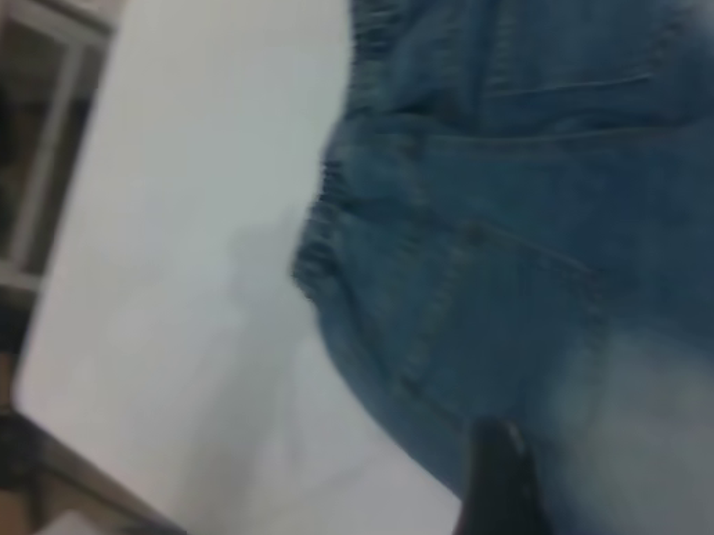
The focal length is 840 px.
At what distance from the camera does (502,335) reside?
45.7cm

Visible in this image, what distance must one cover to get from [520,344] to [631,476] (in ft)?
0.29

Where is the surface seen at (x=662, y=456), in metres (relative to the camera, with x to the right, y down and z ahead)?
(0.135, 0.084, 0.376)

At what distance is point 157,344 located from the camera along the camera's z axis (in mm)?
702

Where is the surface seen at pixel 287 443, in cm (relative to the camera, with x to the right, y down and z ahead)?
(-4.7, 11.9, 57.1)

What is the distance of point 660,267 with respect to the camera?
1.341ft

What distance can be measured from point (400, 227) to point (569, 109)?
12.3cm

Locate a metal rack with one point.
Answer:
(4,119)

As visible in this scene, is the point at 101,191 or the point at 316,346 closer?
the point at 316,346

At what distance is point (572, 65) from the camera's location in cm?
47.4

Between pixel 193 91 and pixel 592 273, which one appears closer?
pixel 592 273

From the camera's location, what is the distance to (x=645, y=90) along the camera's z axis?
43.8cm

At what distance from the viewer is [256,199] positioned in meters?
0.65

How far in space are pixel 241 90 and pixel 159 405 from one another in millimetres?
268

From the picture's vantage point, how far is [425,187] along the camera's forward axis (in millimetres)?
514

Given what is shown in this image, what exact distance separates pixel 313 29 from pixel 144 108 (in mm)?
223

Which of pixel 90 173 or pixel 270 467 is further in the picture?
pixel 90 173

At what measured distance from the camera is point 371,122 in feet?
1.86
